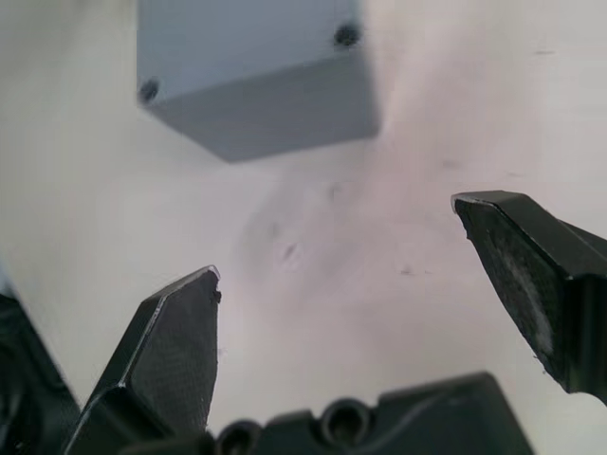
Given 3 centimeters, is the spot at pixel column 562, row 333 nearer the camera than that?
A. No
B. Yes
A. No
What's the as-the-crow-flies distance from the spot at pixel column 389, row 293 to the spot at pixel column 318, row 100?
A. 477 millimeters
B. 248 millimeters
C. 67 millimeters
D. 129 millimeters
C. 67 millimeters
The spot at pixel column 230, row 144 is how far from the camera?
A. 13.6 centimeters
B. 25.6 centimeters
A. 13.6 centimeters
